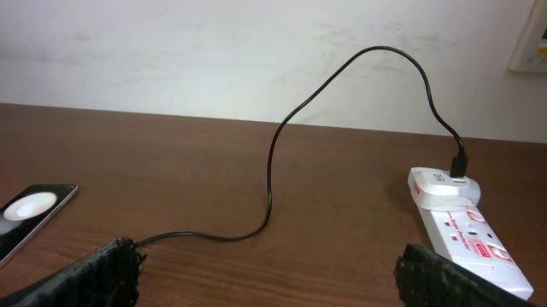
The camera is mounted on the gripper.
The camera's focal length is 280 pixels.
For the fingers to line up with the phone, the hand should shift 32 centimeters to the left.
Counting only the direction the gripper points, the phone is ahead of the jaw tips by 22 centimeters.
